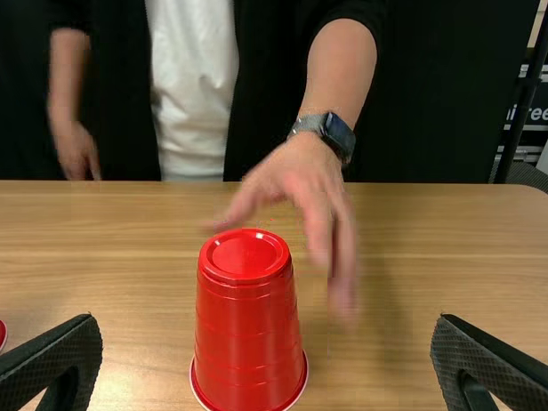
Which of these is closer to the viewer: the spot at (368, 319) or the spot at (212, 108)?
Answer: the spot at (368, 319)
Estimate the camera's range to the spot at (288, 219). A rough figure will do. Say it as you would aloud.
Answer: five hundred thirteen millimetres
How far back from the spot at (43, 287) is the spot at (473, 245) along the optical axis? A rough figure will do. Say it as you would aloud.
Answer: eighty-seven millimetres
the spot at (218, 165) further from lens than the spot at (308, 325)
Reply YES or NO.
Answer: YES
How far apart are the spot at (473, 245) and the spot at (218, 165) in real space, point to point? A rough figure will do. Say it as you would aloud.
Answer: four hundred fifty millimetres
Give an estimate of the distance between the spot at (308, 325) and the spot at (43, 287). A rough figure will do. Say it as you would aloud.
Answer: two hundred eighty-nine millimetres
